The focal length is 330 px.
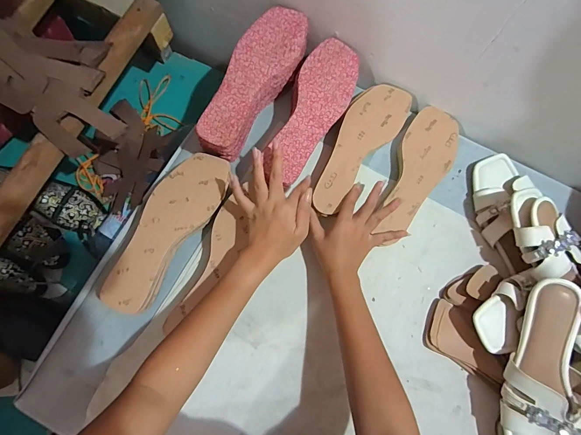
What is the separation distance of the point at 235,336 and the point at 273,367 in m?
0.070

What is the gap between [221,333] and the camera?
0.393 metres

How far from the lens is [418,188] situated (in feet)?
1.695

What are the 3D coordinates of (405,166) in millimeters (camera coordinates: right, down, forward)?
(182, -81, 523)

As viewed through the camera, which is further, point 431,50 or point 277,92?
point 277,92

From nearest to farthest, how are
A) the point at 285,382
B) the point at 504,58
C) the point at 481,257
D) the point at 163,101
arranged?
the point at 504,58, the point at 285,382, the point at 481,257, the point at 163,101

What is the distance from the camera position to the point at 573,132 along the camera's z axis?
45.6cm

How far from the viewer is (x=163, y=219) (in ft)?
1.508

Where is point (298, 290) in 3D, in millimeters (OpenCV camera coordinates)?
(12, 111, 501)

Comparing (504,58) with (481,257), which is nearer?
(504,58)

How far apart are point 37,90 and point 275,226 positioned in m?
0.393

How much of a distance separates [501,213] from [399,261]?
0.556ft

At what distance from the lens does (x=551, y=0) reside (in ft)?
1.070

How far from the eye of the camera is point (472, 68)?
445 mm

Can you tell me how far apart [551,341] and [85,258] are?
2.551 ft

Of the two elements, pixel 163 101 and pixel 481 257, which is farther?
pixel 163 101

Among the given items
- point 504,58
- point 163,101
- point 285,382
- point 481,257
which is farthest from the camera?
point 163,101

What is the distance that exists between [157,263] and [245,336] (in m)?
0.164

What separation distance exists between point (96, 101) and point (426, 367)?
0.643 m

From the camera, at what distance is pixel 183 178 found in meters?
0.477

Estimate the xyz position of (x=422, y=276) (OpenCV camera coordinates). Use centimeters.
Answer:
(20.6, 9.2, 51.3)

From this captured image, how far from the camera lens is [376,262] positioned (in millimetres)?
520

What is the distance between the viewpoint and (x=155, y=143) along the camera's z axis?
62.4 cm
